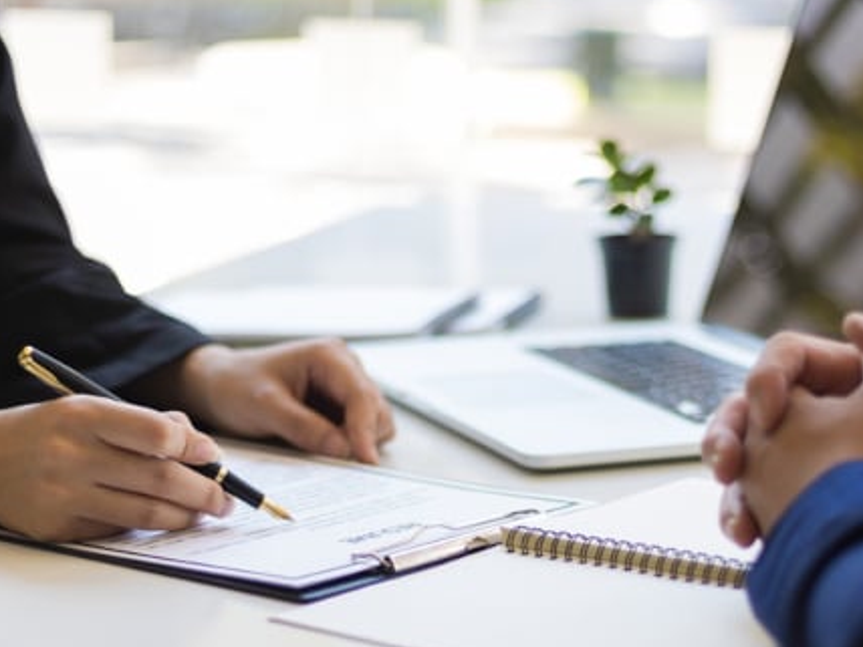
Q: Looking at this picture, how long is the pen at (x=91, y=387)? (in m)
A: 0.14m.
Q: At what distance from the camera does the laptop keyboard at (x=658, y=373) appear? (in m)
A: 1.79m.
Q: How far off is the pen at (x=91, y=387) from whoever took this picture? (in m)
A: 1.48m.
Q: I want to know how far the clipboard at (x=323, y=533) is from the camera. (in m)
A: 1.40m.
